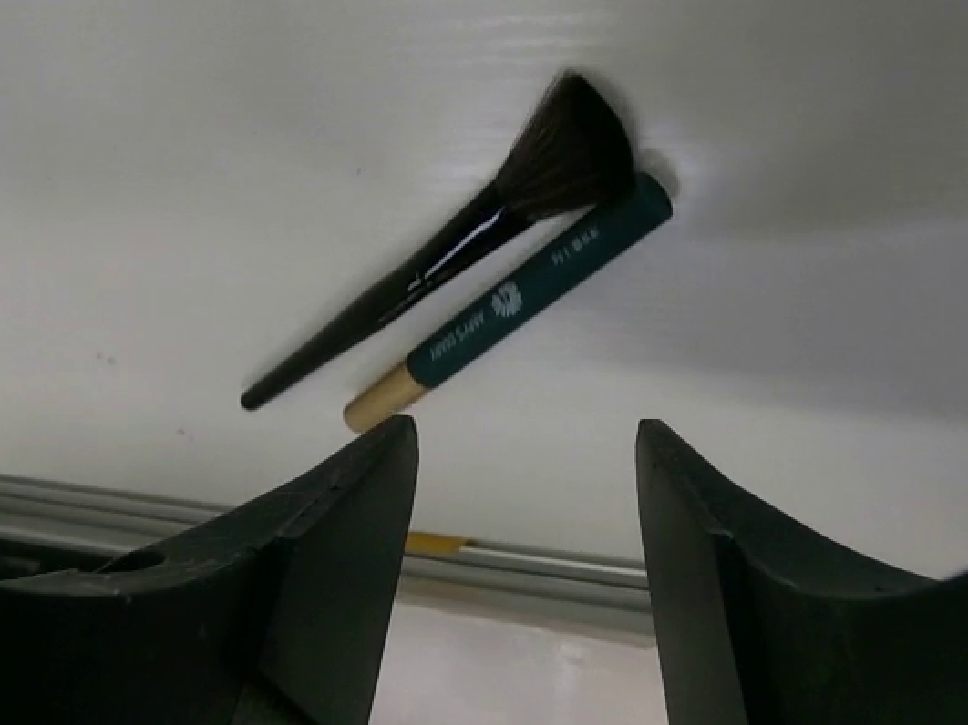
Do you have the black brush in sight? Yes.
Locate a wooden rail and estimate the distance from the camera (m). I'd need a view that shows the wooden rail, and this one doesn't.
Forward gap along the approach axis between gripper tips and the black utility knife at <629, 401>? There isn't a black utility knife in this view.
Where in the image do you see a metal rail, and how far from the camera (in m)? <536, 554>, 0.275 meters
